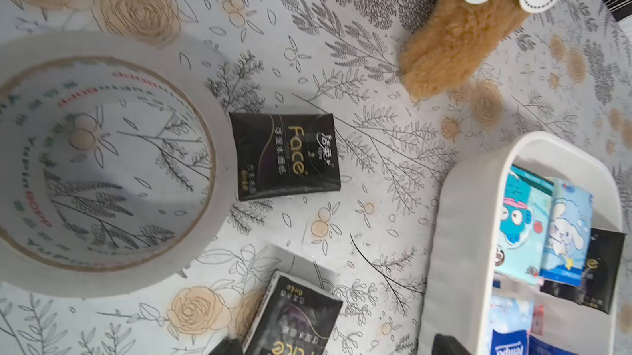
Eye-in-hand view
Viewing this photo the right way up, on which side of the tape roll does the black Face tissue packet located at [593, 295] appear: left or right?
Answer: right
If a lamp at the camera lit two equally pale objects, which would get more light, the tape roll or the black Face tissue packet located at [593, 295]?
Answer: the tape roll
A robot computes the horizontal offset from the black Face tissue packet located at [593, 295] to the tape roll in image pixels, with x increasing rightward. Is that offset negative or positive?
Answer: negative
